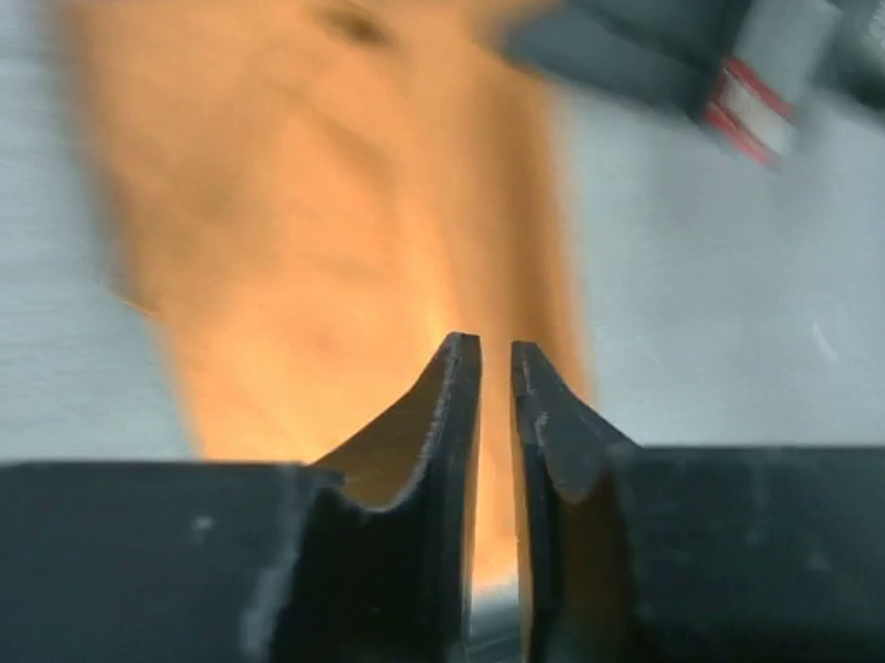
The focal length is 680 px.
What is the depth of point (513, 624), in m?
0.31
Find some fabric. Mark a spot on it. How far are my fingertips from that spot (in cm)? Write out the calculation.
Where the fingertips would meet: pixel (492, 353), depth ≈ 14.9 cm
Fabric: pixel (328, 171), depth ≈ 23.3 cm
Ahead = object depth − fingertip depth = 23.3 − 14.9 = 8.4 cm
Right of the fingertips ≈ -5.9 cm
Down from the fingertips ≈ -5.3 cm
Distance = √(ahead² + right² + down²) = √(8.4² + (-5.9)² + (-5.3)²) = 11.6 cm
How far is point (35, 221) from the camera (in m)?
0.20
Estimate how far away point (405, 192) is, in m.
0.25
